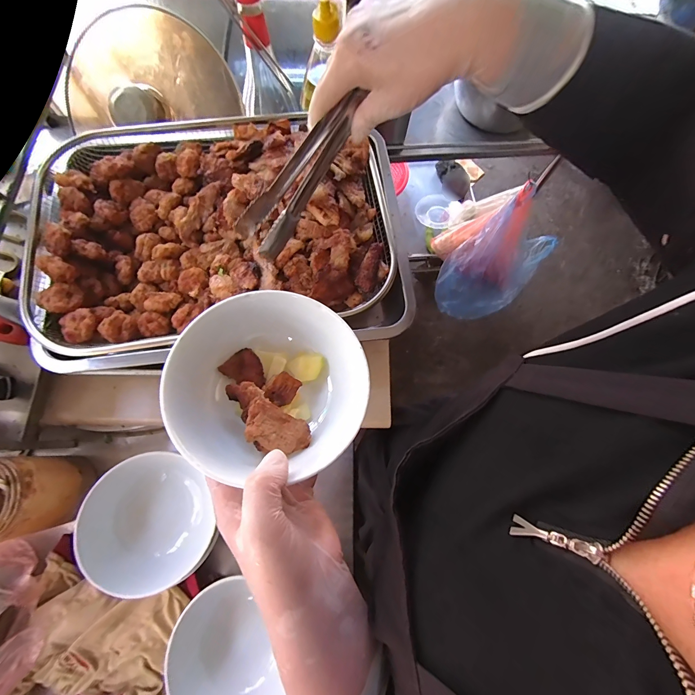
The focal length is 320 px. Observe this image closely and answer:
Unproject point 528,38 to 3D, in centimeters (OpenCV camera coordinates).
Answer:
(11.8, -20.1, 21.0)

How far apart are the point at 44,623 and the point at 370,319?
500mm

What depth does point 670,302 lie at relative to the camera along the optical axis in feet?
0.58

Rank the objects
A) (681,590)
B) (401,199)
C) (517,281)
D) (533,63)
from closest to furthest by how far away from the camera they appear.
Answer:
(681,590)
(533,63)
(517,281)
(401,199)

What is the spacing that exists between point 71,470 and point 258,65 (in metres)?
0.58

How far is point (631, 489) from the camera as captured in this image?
0.15m

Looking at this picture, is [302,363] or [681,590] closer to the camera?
[681,590]

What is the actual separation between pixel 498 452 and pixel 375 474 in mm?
245

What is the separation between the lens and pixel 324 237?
34.9cm

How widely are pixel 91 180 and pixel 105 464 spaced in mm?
397

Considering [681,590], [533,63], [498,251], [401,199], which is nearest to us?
[681,590]

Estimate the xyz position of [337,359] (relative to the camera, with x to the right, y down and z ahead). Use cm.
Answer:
(-0.9, 1.1, 28.4)

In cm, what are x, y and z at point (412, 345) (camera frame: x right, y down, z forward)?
(27.5, -0.9, 137.3)

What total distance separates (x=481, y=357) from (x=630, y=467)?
1320 millimetres

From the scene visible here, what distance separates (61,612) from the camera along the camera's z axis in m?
0.37

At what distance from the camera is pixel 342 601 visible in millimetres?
213

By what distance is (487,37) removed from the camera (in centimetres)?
20.9

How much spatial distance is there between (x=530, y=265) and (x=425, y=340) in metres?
0.49

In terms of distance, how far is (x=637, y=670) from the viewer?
0.12 m

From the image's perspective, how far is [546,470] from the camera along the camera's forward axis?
0.18 m

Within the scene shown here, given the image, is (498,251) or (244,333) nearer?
(244,333)

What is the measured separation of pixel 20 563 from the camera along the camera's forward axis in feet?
1.15

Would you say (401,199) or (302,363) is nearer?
(302,363)
